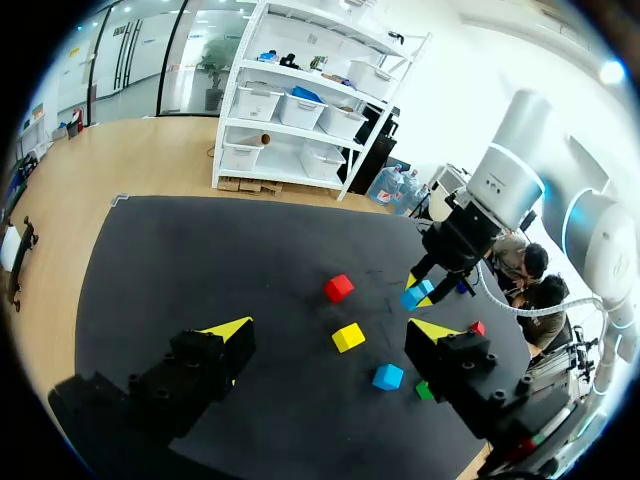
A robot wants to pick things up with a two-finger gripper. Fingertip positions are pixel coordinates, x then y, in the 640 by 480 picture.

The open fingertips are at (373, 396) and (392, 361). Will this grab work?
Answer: Yes

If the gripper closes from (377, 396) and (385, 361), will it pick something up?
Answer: Yes

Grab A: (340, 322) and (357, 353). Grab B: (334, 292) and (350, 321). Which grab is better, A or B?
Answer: A

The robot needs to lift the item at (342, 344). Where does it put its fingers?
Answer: [[337, 324], [355, 354]]

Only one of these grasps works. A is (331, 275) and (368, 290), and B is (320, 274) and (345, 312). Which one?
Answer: B

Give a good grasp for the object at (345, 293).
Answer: [[326, 280], [345, 302]]

